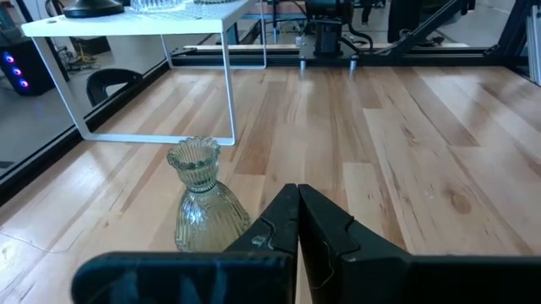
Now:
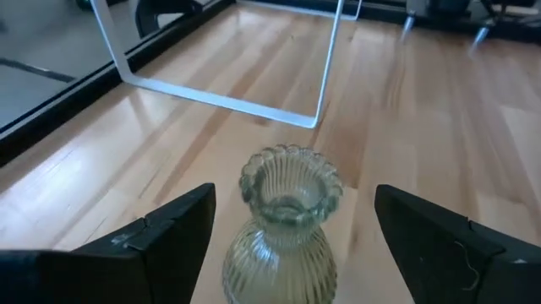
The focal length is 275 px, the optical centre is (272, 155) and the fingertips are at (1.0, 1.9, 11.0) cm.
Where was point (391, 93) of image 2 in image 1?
[290, 113]
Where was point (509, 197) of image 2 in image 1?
[362, 160]
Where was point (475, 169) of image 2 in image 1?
[342, 148]
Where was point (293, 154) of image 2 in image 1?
[196, 143]
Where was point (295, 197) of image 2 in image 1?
[198, 161]
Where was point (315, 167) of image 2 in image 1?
[207, 144]
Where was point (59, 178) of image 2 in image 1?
[41, 212]
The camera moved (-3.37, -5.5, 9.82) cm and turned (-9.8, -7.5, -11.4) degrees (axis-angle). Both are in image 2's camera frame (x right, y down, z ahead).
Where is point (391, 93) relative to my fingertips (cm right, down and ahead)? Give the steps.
Match in image 1: (290, 113)
Lens distortion: small
Without the rotation = (290, 113) rotated by (9.8, 7.5, 11.4) degrees = (341, 70)
Disparity in x = 341 - 391 = -50 px
Pixels from centre = 341 - 272 = 69 px
Depth = (focal length * move right - pixels from centre * move ahead) / disparity = (275 * (-3.37) - 69 * 9.82) / (-50) = (-926.75 - 677.58) / (-50) = -1604.33 / (-50) = 32.1 cm
Right of the camera: about 14.0 cm
Down from the camera: about -7.3 cm
Offset = (right, down, depth) - fingertips = (14.0, -7.3, 32.1) - (1.0, 1.9, 11.0) = (13.0, -9.2, 21.1) cm
Would the fingertips close on that exact spot? no
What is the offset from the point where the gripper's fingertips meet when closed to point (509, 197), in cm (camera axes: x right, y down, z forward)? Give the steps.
Match in image 1: (362, 160)
Lens distortion: small
Without the rotation = (362, 160) rotated by (9.8, 7.5, 11.4) degrees = (406, 135)
Disparity in x = 406 - 509 = -103 px
Pixels from centre = 406 - 272 = 134 px
Depth = (focal length * move right - pixels from centre * move ahead) / disparity = (275 * (-3.37) - 134 * 9.82) / (-103) = (-926.75 - 1315.88) / (-103) = -2242.63 / (-103) = 21.8 cm
Right of the camera: about 19.1 cm
Down from the camera: about 3.4 cm
Offset = (right, down, depth) - fingertips = (19.1, 3.4, 21.8) - (1.0, 1.9, 11.0) = (18.1, 1.5, 10.8) cm
Would the fingertips close on that exact spot? no
